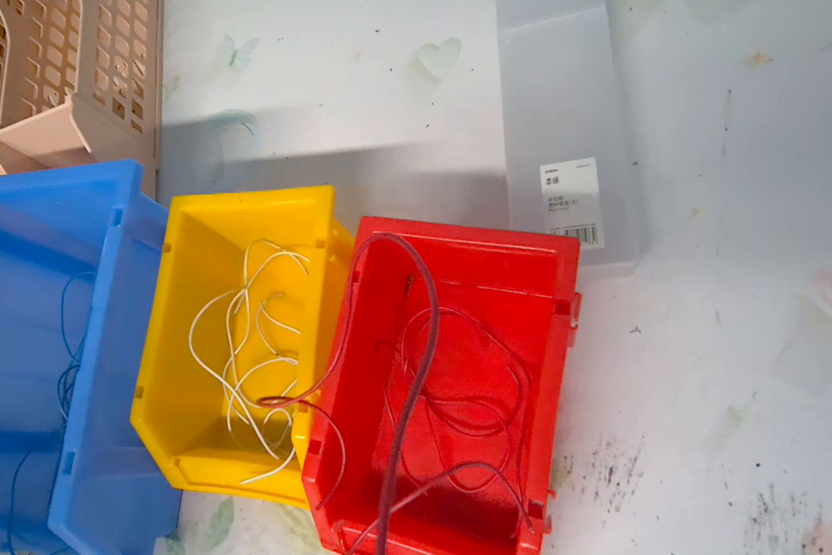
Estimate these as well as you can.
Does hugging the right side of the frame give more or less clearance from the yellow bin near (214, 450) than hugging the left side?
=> more
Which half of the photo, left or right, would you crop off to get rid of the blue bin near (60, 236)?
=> left
